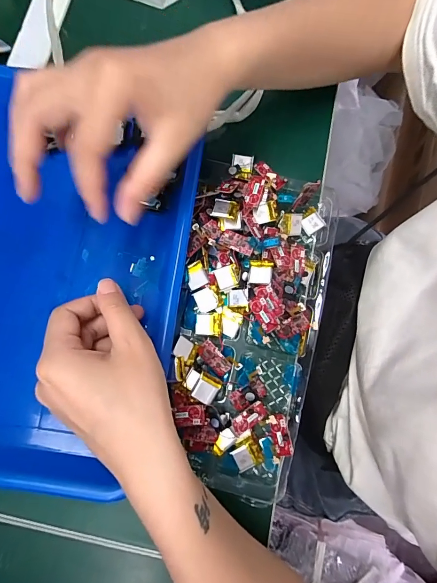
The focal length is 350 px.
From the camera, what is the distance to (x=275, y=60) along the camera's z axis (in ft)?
0.798

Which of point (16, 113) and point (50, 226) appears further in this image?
point (50, 226)

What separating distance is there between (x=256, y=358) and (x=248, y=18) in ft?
0.814

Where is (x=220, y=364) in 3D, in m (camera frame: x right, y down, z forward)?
(0.001, 0.058, 0.277)

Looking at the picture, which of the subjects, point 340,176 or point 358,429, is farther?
point 340,176

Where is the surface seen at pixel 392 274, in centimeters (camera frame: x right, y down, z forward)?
(15.8, -1.6, 31.5)

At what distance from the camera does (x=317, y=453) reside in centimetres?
41.0

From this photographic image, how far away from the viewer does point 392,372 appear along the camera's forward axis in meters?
0.282

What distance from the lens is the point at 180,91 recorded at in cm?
20.5

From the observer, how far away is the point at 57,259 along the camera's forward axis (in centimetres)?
29.6

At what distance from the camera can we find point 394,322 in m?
0.300

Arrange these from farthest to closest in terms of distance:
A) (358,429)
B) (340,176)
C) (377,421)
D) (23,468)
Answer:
(340,176) > (358,429) > (377,421) > (23,468)

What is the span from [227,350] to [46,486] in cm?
15.6

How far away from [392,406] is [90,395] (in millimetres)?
221

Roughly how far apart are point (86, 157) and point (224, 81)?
10.1 centimetres

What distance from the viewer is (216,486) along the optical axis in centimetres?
25.6

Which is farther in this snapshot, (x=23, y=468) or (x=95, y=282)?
(x=95, y=282)

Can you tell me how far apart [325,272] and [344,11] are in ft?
0.649

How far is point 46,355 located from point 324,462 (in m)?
0.356

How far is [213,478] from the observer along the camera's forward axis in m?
0.259

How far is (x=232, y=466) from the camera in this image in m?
0.269

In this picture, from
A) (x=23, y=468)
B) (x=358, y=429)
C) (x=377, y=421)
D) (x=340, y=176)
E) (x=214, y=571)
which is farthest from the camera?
(x=340, y=176)

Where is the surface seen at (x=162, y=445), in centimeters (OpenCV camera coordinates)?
(-3.2, 8.6, 19.4)
